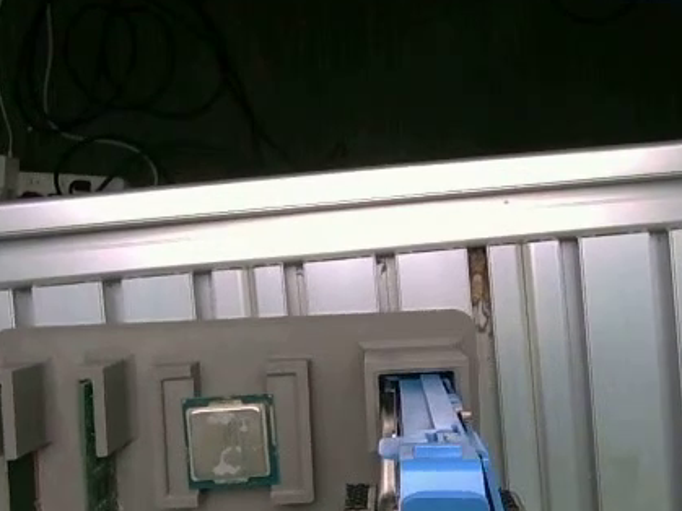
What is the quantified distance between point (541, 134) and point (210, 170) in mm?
575

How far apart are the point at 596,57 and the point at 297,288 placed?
3.286ft

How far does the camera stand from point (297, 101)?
1125mm

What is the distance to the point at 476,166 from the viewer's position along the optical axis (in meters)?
0.276

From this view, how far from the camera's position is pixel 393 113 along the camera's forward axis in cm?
111.4

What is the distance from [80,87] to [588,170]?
1076 mm

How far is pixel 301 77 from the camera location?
3.692 ft

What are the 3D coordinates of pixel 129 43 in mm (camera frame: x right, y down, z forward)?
(-366, -369, 1151)

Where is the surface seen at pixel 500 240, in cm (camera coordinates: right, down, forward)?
(6.9, -0.7, 27.7)

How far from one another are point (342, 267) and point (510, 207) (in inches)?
3.05

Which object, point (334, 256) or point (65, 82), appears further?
point (65, 82)

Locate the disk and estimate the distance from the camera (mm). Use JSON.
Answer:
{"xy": [425, 419], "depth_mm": 185}

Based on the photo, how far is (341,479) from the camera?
270 millimetres

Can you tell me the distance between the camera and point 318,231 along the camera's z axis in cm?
28.2

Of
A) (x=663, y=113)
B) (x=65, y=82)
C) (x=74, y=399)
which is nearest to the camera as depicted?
(x=74, y=399)

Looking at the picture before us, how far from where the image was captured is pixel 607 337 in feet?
0.897

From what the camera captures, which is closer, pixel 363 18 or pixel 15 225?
pixel 15 225

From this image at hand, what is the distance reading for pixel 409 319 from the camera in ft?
0.886
